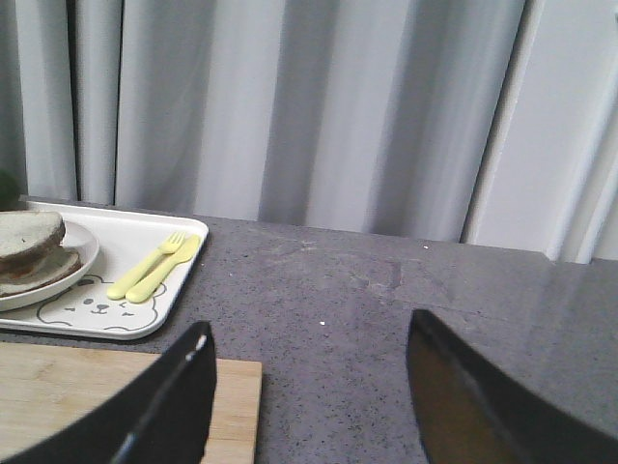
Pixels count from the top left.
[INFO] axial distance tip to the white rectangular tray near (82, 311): 32.0 centimetres
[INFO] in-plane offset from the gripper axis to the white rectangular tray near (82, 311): 23.0 centimetres left and 18.4 centimetres down
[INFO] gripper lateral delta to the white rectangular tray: 23.0 centimetres left
